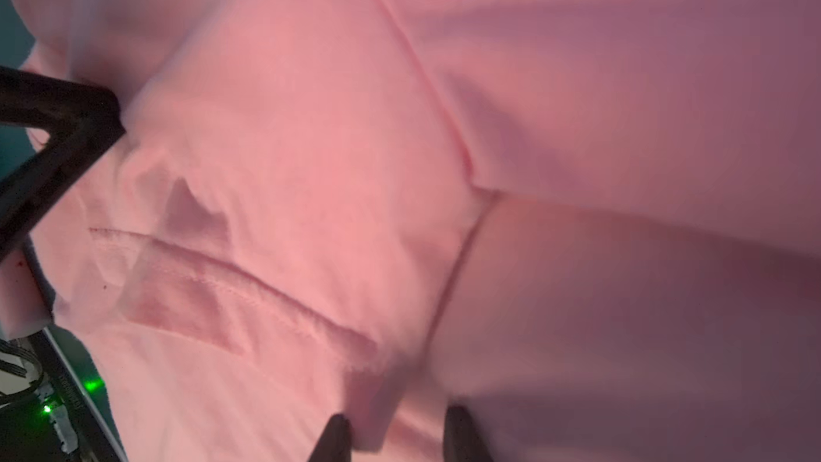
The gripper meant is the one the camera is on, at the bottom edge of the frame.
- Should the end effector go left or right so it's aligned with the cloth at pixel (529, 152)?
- Right.
